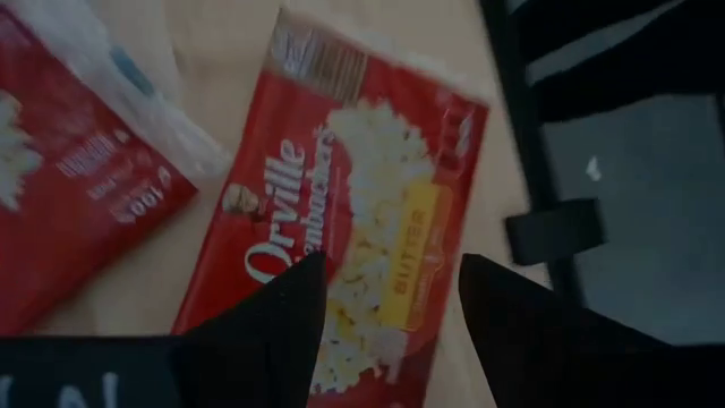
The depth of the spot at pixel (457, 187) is 166mm.
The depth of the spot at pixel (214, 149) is 137mm.
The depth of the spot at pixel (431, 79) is 170mm.
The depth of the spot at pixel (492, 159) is 184mm.
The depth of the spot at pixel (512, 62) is 196mm.
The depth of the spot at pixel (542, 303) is 72mm.
